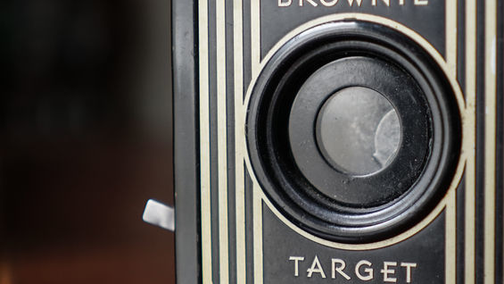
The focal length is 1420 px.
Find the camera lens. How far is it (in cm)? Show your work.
Location: (353, 131)
Edge pixels: (317, 26), (390, 237)
Size in pixels = sqrt((390 - 317)^2 + (237 - 26)^2) = 223 px
Physical size: about 5.3 cm
Depth = focal length * physical size / size in pixels = 1420 * 5.3 / 223 = 33.7 cm
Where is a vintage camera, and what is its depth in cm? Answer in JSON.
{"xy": [376, 116], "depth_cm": 33.9}
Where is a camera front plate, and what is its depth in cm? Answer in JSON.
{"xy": [427, 256], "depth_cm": 33.0}
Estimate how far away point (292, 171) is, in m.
0.343
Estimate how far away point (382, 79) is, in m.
0.335
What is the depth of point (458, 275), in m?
0.328
